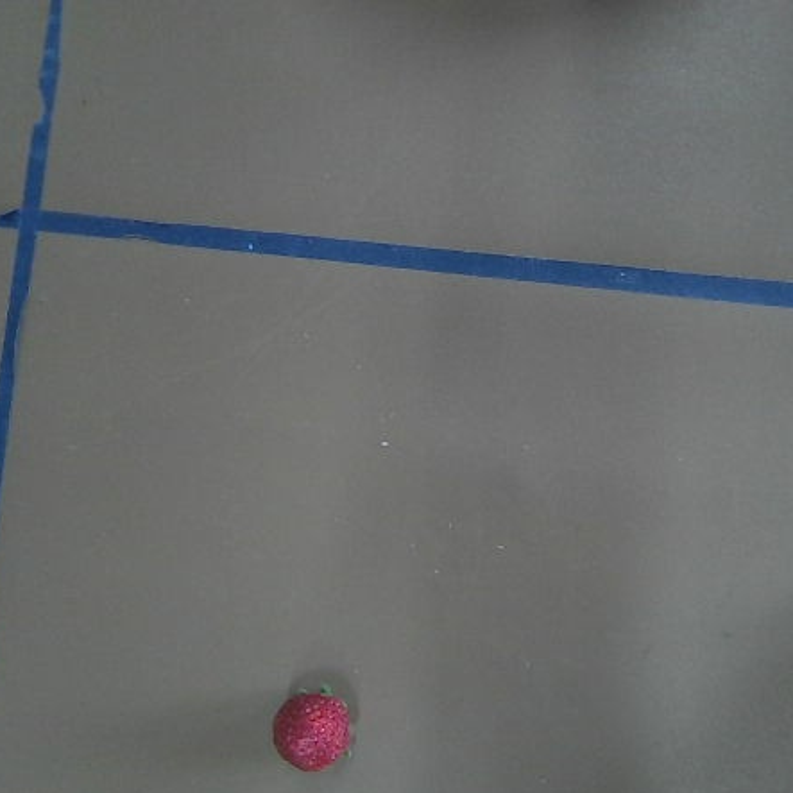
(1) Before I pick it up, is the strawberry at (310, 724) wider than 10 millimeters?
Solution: Yes
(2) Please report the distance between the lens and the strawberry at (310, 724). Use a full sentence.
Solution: The camera is separated from the strawberry at (310, 724) by 33.8 centimeters.
